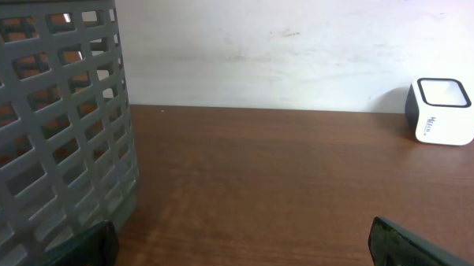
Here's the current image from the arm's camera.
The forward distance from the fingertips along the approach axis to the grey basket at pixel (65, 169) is 102 millimetres.
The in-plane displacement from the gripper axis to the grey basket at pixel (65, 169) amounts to 145 millimetres to the left and 37 millimetres down.
